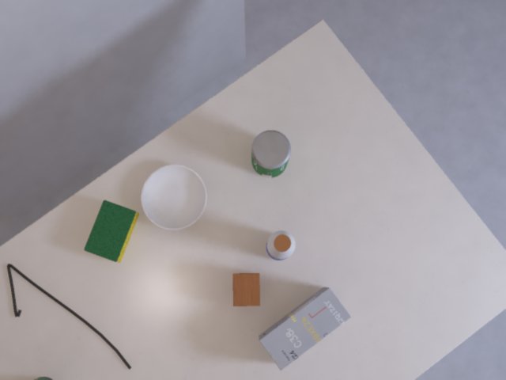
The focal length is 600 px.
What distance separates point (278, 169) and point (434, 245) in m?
0.354

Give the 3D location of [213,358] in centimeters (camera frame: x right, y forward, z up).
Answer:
(-7.8, 116.8, -32.7)

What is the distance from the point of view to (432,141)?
215.5cm

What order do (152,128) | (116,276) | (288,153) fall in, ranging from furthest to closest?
(152,128) → (116,276) → (288,153)

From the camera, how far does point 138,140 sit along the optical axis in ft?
7.072

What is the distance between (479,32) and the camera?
2.215m

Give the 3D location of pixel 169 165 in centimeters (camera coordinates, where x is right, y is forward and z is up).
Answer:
(-17.0, 122.4, 5.1)

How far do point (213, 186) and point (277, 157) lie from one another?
17.0cm

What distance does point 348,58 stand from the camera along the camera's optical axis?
125.8cm

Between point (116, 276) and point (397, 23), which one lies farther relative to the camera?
point (397, 23)

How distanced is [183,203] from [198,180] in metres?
0.056

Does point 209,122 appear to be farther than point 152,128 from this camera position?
No

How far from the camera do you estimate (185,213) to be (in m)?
1.205

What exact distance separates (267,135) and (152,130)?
1.117 meters

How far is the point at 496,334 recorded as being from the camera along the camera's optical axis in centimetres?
205.6

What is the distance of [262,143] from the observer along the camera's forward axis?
1.118 m

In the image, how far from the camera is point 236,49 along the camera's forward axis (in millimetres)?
2052

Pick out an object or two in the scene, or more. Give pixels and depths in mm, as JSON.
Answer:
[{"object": "can", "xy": [270, 153], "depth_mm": 1115}, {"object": "bottle", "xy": [280, 245], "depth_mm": 1042}]
